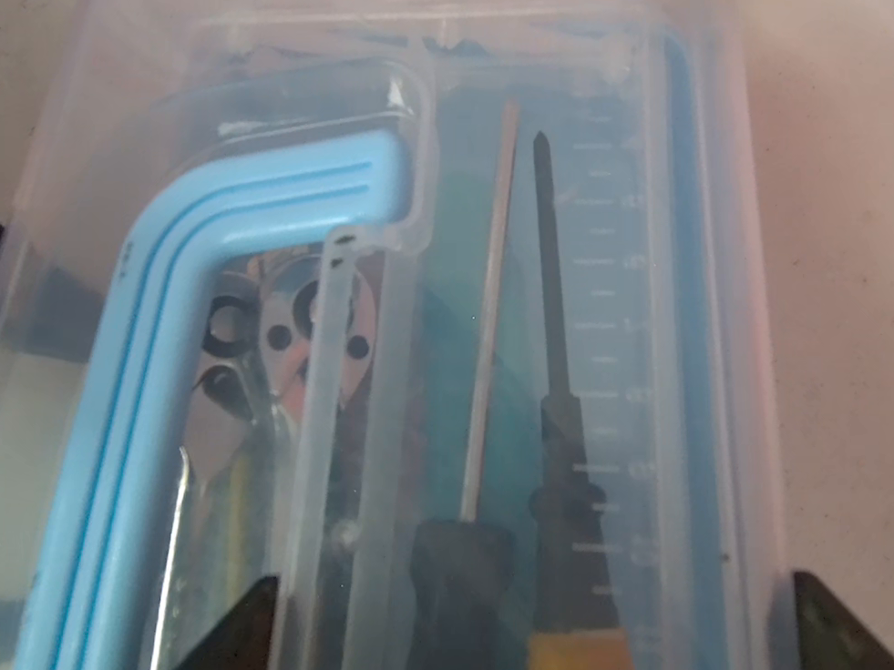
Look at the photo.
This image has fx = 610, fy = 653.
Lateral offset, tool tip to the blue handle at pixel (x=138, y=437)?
Left: 64 mm

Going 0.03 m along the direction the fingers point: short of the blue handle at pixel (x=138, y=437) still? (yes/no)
No

